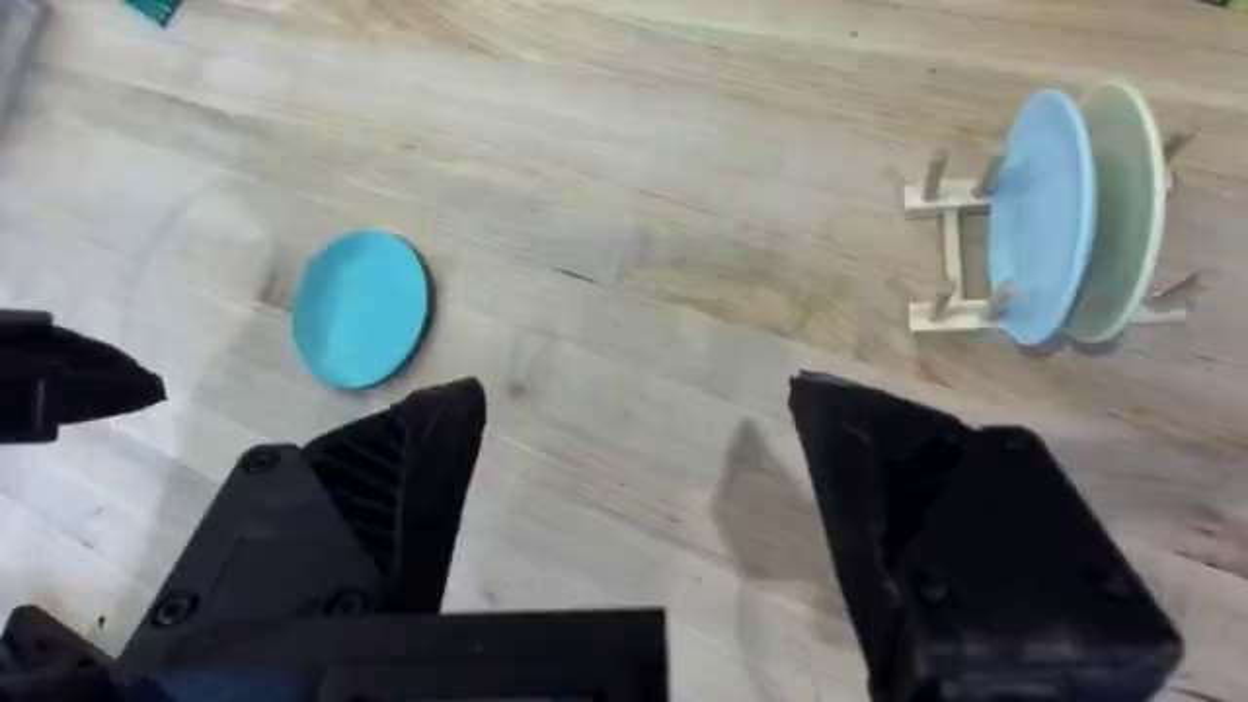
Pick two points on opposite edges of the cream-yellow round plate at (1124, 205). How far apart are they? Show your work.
Actual size: about 10.4 cm
Edges: (1109, 342), (1129, 87)
Size in pixels = sqrt((1129 - 1109)^2 + (342 - 87)^2) = 256 px
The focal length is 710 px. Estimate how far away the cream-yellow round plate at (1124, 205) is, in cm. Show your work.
Depth = focal length * actual size / size in pixels = 710 * 10.4 / 256 = 28.8 cm
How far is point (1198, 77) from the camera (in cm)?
37.5
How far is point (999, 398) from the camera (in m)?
0.377
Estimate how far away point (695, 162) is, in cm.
45.6
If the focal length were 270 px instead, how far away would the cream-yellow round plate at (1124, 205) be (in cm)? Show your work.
Depth = focal length * actual size / size in pixels = 270 * 10.4 / 256 = 11.0 cm
